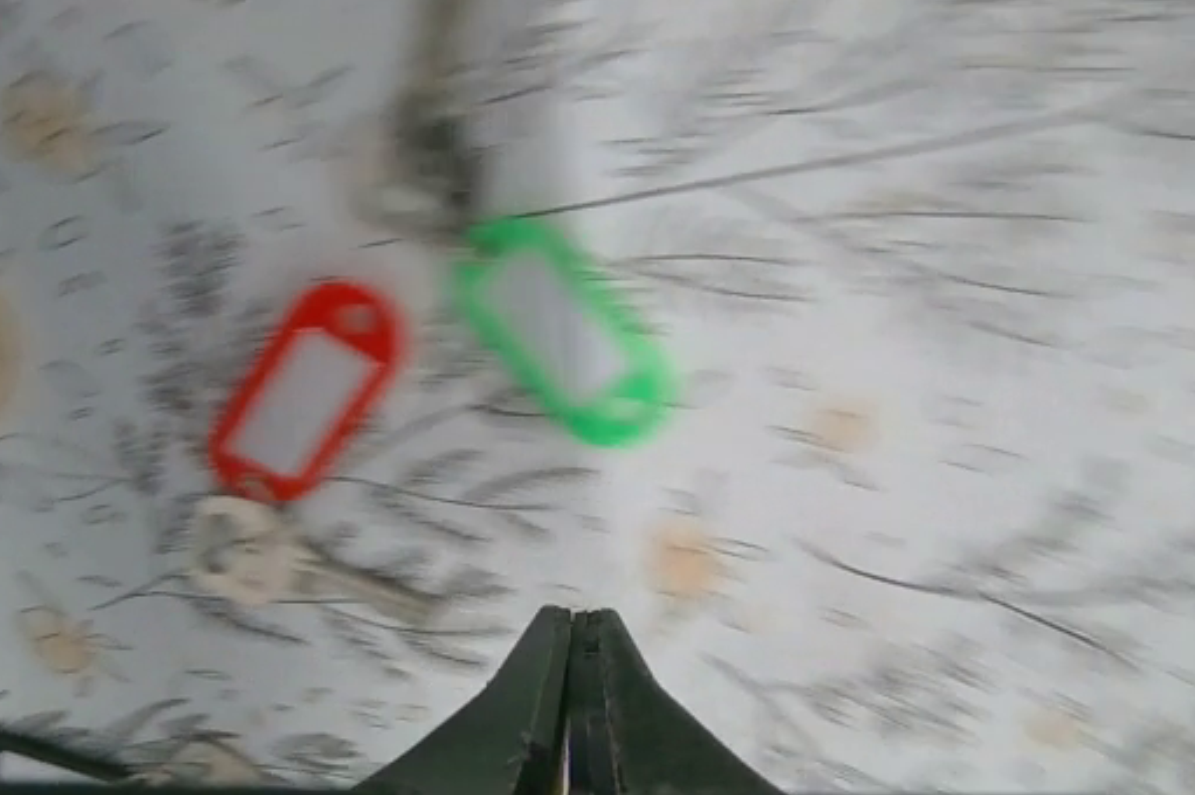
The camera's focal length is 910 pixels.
(1) Which way, rightward or leftward in the camera's view, must the red-tagged key seen at column 314, row 384 be slid to knock into the green tag seen at column 539, row 302?
Solution: rightward
(2) Would a leftward swipe starting at the red-tagged key seen at column 314, row 384, as seen by the camera, head toward the green tag seen at column 539, row 302?
Solution: no
